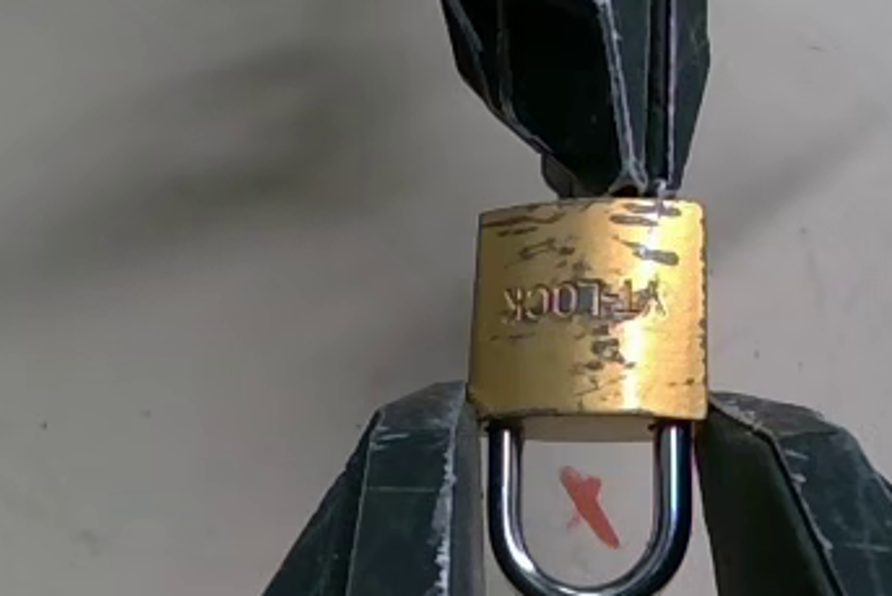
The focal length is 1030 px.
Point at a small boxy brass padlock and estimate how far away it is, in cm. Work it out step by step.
Location: (591, 347)
Edge pixels: (479, 409), (706, 409)
Size in the image = 706 - 479 = 227 px
Real size ≈ 2.3 cm
Distance = focal length * real size / size in the image = 1030 * 2.3 / 227 = 10.4 cm
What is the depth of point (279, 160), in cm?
20.8
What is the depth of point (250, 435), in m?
0.174
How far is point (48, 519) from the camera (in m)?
0.154
